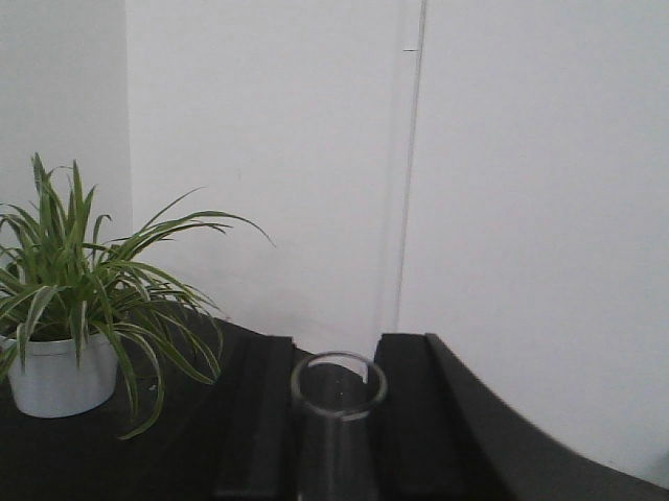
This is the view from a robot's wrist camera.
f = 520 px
does the spot at (457, 264) sit closer to the lens than the spot at (635, 70) does
(yes/no)
no
Quick one: depth of the spot at (204, 197)? Round it.
Approximately 112 cm.
Can you measure the spot at (457, 264) to the spot at (51, 473)? Round it.
That's roughly 62 cm.
If I drew a straight line from the spot at (41, 138) to the spot at (204, 197), how long would it be? Round it.
They're about 34 cm apart.
How far does the camera sit from the spot at (530, 459)? Round it.
Looks like 7 cm.
Which has the lower depth value, the spot at (596, 54) or the spot at (41, 138)?
The spot at (596, 54), it seems.
What's the depth to the spot at (51, 473)? Round it.
About 64 cm.
